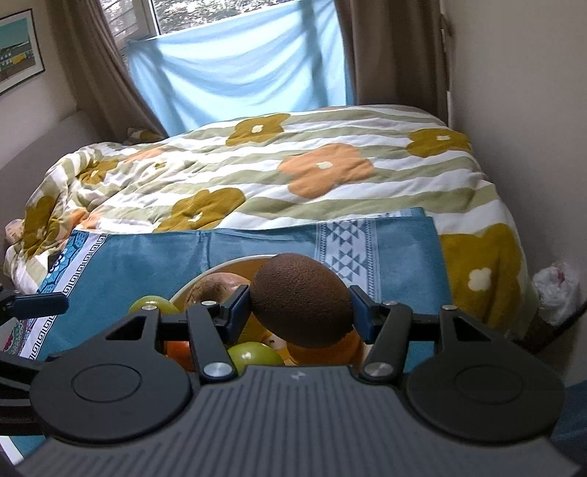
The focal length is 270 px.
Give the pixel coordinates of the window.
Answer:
[214,11]

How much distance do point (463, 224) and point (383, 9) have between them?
3.466 ft

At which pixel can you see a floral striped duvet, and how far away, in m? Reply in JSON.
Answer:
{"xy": [294, 176], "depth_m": 0.806}

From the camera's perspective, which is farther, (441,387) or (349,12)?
(349,12)

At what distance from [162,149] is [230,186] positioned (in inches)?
24.47

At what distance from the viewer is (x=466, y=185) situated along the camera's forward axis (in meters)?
0.590

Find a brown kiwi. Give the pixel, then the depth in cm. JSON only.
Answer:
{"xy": [303, 306], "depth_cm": 12.0}

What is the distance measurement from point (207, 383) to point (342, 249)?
0.266m

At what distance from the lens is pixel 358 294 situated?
0.399 feet

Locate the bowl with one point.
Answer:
[220, 268]

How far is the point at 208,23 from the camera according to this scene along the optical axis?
46.06 inches

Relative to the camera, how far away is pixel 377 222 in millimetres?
321

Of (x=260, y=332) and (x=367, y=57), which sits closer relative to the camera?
(x=260, y=332)

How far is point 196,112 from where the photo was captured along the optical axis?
1.537 metres

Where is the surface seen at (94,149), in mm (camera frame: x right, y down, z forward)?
(-1172, -441, 1219)

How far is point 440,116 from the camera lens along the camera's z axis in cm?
116.0

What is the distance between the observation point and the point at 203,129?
1.263 m

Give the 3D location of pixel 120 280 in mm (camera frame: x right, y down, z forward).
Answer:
(-258, 81, 335)

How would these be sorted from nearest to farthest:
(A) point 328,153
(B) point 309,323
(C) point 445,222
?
1. (B) point 309,323
2. (C) point 445,222
3. (A) point 328,153

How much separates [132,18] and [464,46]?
185.0 cm

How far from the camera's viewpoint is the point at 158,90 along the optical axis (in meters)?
1.442

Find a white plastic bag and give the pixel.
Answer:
(556, 294)
